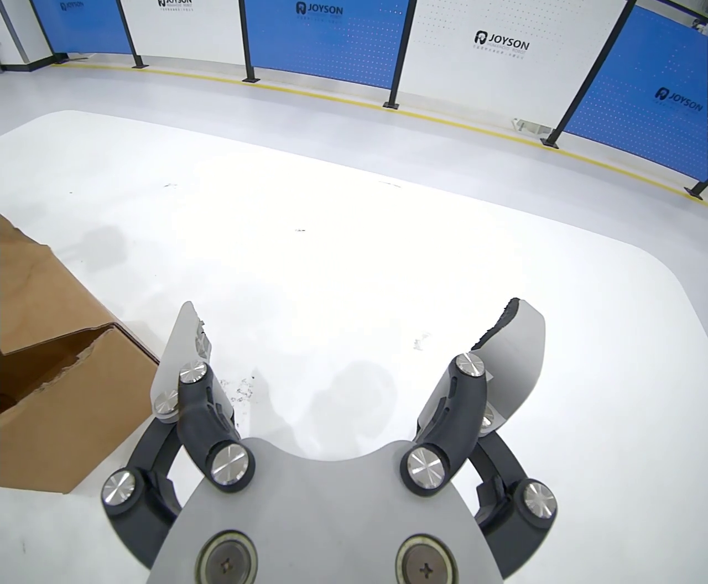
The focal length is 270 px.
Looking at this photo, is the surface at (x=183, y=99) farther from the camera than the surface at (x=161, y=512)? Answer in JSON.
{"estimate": true}
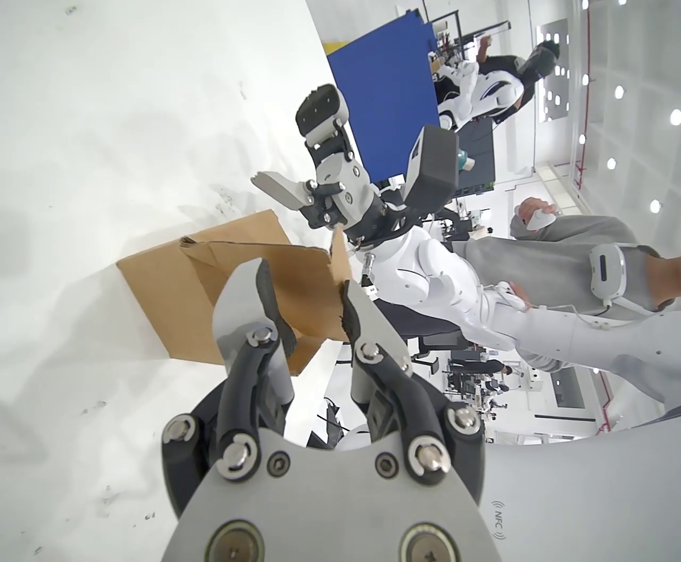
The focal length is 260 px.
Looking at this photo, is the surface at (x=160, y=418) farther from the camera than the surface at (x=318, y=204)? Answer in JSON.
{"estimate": false}
